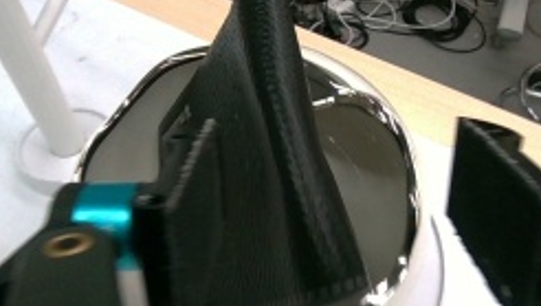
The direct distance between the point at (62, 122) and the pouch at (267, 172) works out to 18 cm.
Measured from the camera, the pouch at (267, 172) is 13 cm away.
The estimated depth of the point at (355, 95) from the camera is 17 cm.
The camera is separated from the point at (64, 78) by 35 cm.
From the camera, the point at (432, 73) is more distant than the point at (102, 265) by 128 cm.
